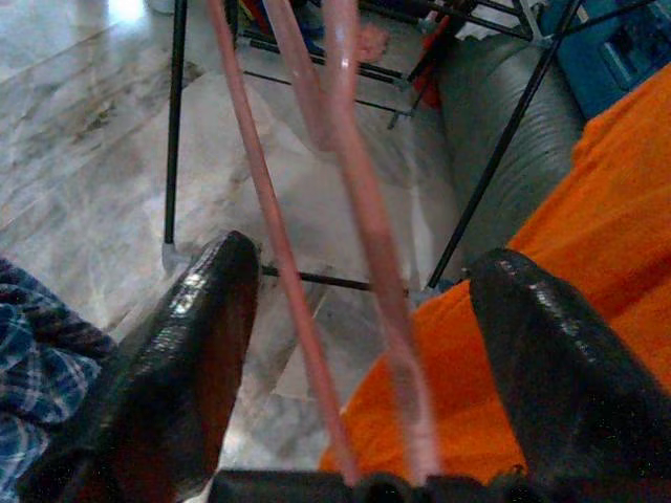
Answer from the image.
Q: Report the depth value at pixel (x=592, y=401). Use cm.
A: 6.1 cm from the camera.
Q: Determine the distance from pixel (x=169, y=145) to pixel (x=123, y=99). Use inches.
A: approx 17.7 in
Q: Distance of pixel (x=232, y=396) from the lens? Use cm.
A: 8.0 cm, roughly.
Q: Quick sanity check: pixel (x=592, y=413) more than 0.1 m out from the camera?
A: No
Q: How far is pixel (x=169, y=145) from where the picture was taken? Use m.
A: About 0.691 m.
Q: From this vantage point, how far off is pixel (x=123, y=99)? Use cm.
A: That's 101.8 cm.
